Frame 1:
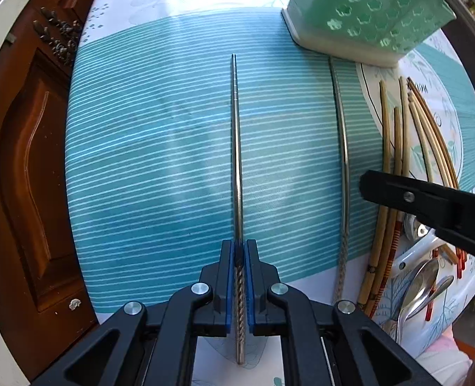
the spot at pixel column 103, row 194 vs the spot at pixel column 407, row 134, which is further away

spot at pixel column 407, row 134

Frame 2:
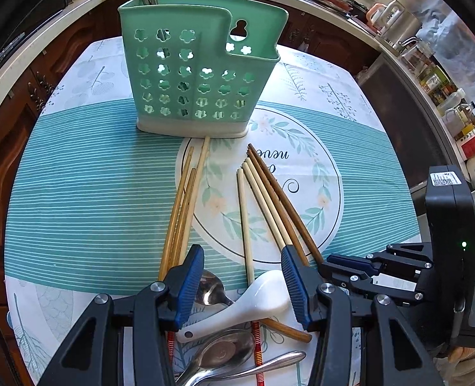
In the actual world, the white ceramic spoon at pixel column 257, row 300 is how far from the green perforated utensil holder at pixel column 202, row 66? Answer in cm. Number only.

18.4

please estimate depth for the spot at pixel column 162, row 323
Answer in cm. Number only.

6.3

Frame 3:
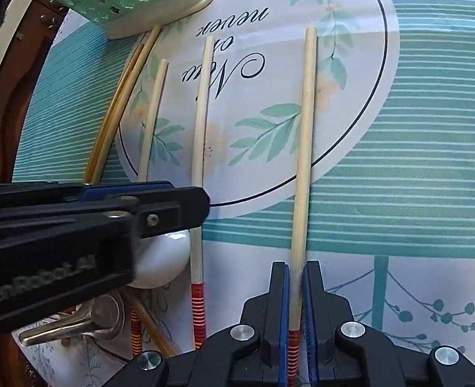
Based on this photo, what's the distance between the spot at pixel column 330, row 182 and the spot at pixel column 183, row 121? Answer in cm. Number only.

11.4

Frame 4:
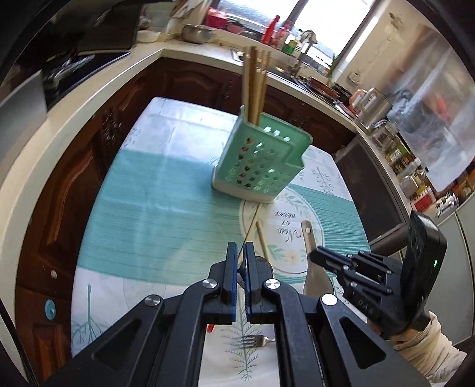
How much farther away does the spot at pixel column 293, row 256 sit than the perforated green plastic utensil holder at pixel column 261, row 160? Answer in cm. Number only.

4.4

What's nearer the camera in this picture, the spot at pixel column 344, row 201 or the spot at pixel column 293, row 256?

spot at pixel column 293, row 256

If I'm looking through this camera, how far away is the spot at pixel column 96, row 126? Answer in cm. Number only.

29.8

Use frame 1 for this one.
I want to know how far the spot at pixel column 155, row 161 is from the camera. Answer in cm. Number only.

12.7

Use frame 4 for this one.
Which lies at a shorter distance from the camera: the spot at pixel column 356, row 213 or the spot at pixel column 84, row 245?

spot at pixel column 84, row 245

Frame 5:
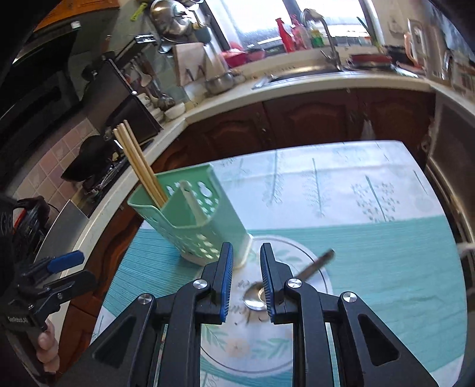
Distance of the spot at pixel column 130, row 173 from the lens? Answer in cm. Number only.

60.4

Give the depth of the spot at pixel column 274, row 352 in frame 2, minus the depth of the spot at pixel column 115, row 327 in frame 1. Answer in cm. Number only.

8.7

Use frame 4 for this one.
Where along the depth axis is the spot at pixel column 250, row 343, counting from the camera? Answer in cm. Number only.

20.6

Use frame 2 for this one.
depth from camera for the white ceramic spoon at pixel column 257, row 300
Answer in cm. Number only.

13.4

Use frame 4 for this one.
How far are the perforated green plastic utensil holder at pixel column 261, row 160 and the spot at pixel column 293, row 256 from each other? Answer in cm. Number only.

18.3

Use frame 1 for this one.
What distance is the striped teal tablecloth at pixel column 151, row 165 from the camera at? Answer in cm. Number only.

12.6

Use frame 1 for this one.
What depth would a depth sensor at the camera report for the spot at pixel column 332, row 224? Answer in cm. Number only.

13.5

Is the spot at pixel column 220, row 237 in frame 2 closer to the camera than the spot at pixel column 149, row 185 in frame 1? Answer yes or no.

no

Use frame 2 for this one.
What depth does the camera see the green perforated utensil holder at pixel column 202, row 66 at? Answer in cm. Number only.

12.9

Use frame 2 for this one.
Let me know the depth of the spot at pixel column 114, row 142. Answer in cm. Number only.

18.0

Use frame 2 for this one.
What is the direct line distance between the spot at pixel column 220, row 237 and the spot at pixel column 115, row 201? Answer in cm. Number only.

10.4

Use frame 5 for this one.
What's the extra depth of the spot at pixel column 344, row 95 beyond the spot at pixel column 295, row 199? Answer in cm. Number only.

25.9

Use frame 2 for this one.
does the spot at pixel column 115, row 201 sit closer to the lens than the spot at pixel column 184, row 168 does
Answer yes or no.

yes

